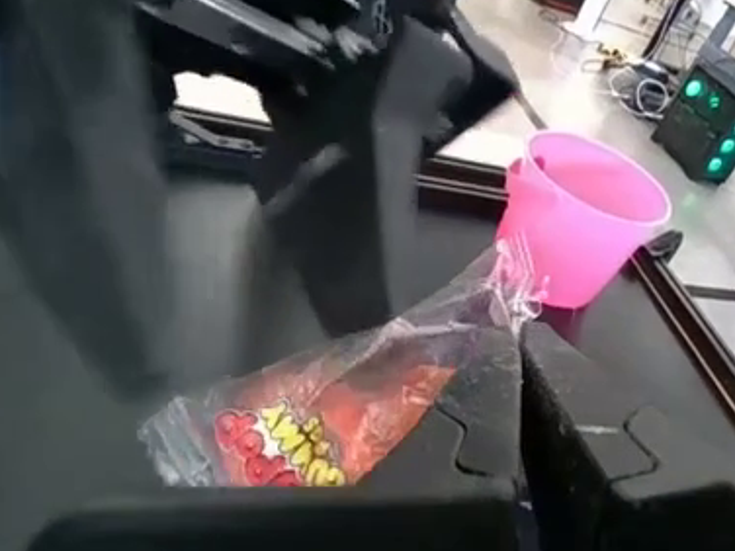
depth of the spot at pixel (x=104, y=30): 102 mm.
the spot at pixel (x=65, y=399) z distance from camera: 384 mm.
the spot at pixel (x=474, y=454) z distance from camera: 63 mm.
shallower of the spot at pixel (x=585, y=534) and the spot at pixel (x=266, y=354): The spot at pixel (x=585, y=534).
depth at the spot at pixel (x=286, y=61): 150 mm.
